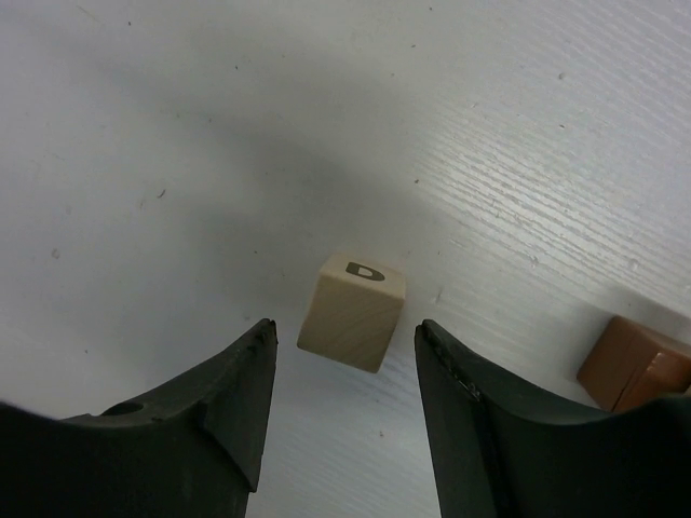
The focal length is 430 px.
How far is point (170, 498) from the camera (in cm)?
6.3
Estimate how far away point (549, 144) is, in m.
0.149
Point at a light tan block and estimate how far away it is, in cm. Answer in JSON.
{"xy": [349, 326], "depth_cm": 14.0}
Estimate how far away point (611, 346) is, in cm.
15.2
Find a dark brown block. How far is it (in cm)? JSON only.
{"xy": [634, 364], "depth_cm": 13.9}
